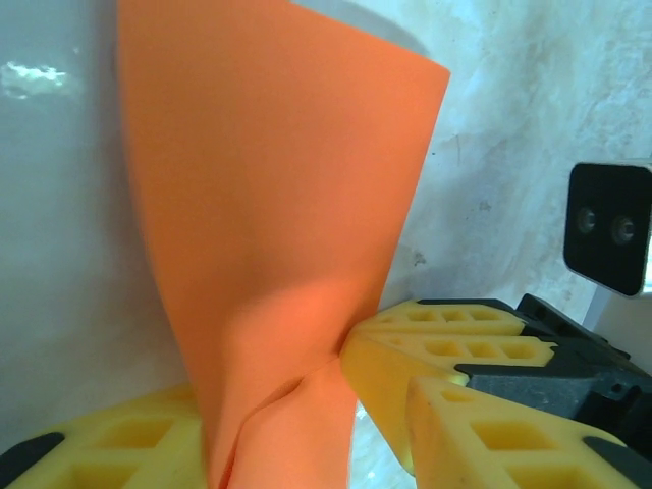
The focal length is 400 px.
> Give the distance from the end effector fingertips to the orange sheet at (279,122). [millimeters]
62
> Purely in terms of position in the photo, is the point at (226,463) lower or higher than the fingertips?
lower
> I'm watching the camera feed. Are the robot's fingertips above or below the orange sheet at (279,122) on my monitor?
below
